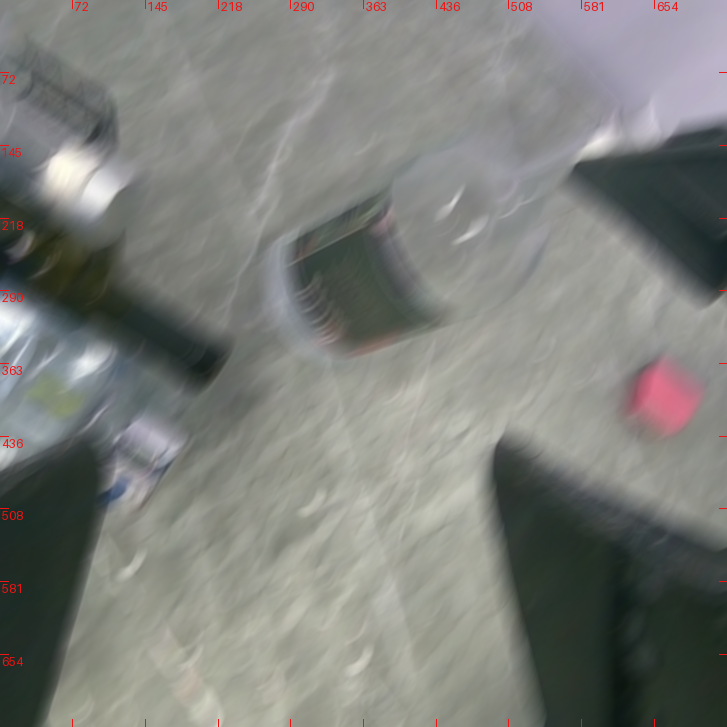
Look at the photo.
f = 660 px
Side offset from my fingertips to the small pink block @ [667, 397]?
Right: 26.6 centimeters.
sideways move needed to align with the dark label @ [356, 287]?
Right: 2.3 centimeters.
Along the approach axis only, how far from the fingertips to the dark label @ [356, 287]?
16.5 centimeters.
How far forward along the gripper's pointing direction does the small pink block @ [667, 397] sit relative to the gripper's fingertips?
21.5 centimeters.
